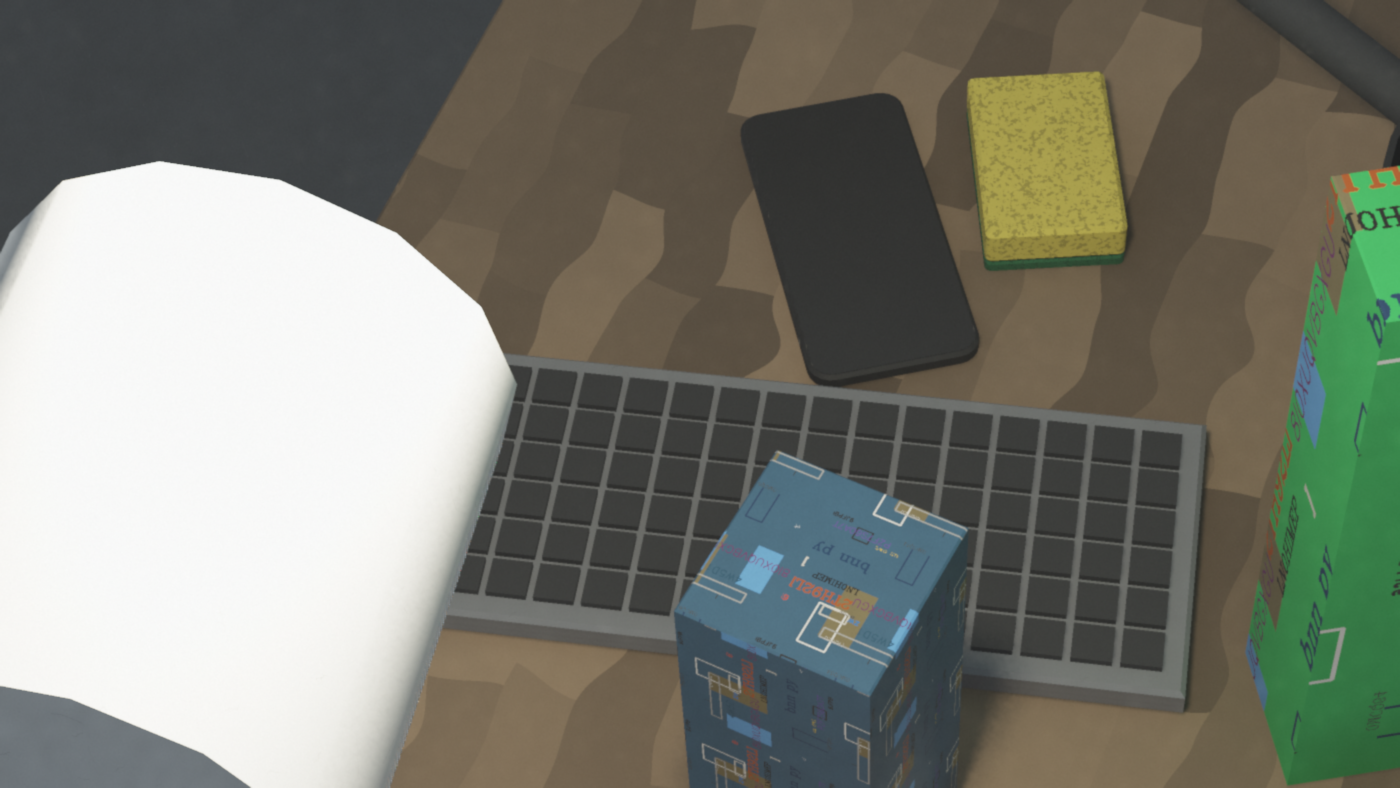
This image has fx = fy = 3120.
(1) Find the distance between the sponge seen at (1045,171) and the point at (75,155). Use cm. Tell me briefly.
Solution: roughly 108 cm
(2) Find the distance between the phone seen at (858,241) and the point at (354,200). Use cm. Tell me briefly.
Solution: roughly 92 cm
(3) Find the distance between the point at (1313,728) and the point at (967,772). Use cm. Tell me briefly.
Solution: roughly 13 cm
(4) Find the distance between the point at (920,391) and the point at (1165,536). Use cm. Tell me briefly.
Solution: roughly 13 cm
